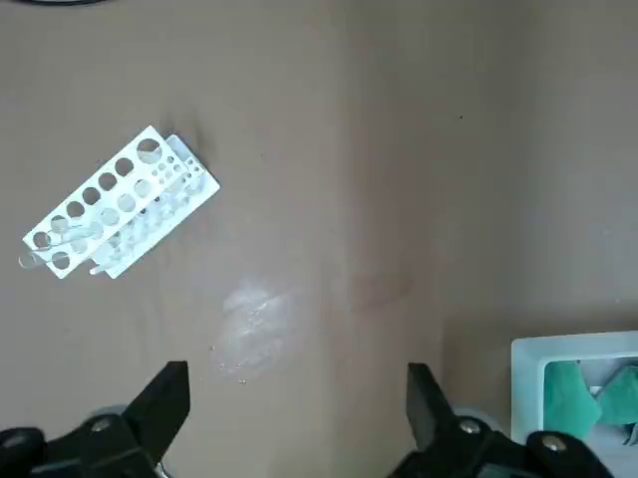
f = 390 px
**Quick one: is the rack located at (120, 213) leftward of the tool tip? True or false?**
true

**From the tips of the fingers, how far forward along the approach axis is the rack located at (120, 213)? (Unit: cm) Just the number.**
33.1

